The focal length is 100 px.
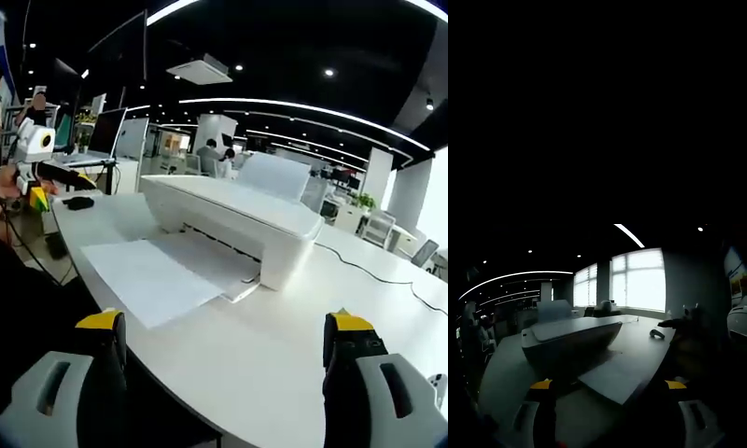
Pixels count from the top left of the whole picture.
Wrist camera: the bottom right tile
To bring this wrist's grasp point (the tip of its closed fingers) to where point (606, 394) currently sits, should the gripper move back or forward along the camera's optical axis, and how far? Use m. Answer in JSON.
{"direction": "forward", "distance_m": 0.065}

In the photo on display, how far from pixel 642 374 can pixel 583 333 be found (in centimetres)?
21.3

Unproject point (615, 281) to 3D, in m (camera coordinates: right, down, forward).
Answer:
(0.323, -1.765, 2.790)

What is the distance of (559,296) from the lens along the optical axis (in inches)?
217.64

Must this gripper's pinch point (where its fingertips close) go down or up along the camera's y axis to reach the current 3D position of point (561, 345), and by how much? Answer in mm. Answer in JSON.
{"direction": "up", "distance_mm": 25}

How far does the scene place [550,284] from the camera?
4.580 meters

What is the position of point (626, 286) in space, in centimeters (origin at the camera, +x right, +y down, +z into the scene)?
(63.1, -146.7, 254.6)

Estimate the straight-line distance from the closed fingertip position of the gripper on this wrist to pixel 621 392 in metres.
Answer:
0.109

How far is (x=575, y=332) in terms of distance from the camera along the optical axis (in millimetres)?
280

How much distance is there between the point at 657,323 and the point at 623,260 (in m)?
2.388

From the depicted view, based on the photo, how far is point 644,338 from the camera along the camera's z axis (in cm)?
65.3

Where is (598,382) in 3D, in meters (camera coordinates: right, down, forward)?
(-0.016, 0.117, 0.232)

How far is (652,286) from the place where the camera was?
2017mm

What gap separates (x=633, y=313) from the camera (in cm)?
258.1

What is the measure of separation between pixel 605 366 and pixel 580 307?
446.9 cm

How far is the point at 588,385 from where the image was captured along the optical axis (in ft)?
0.734

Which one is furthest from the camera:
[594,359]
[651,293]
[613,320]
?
[651,293]

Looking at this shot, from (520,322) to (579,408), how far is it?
4.148ft

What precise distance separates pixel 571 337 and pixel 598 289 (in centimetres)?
347.2

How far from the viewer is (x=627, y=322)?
124.0 centimetres

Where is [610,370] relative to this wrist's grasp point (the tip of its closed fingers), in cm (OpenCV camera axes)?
(1.9, 5.0, 16.5)

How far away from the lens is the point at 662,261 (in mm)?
1563

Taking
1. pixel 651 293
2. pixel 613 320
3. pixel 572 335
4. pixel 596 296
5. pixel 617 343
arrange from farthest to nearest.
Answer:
1. pixel 596 296
2. pixel 651 293
3. pixel 617 343
4. pixel 613 320
5. pixel 572 335

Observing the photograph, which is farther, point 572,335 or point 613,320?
point 613,320

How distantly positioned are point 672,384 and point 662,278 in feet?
8.449

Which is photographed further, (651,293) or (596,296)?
(596,296)

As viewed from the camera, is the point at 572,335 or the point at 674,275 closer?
the point at 572,335
